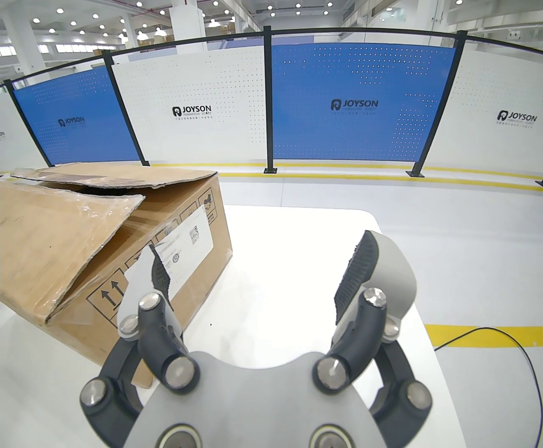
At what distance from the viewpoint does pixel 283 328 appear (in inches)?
10.82

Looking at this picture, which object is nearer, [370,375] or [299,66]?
[370,375]

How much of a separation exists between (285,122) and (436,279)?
173.1 cm

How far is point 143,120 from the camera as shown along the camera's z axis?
2067 millimetres

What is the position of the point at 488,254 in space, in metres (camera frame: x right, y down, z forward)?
(1.397, 0.189, 1.208)

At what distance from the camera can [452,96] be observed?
63.60 inches

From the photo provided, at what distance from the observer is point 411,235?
1.382m

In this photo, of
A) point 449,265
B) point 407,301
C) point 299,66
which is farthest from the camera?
point 299,66

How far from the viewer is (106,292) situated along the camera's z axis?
169 millimetres

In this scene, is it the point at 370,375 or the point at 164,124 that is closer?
the point at 370,375

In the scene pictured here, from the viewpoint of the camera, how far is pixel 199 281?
0.956 feet

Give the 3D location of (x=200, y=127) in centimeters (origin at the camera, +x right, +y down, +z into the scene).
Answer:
(-68.4, -98.9, 208.0)

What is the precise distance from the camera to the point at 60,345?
0.265 meters

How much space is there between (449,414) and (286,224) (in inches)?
13.95

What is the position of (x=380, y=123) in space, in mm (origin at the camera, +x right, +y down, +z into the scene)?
(1049, -927, 1839)

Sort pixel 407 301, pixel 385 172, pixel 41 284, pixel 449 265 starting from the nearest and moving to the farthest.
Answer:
pixel 407 301, pixel 41 284, pixel 449 265, pixel 385 172

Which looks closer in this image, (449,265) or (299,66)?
(449,265)

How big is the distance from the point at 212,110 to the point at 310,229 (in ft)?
6.532

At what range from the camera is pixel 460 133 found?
1.771 m

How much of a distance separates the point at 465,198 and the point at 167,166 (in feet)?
9.970

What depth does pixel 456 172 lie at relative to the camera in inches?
77.67

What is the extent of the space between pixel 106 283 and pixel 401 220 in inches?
68.66

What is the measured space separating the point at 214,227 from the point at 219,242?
0.116 ft
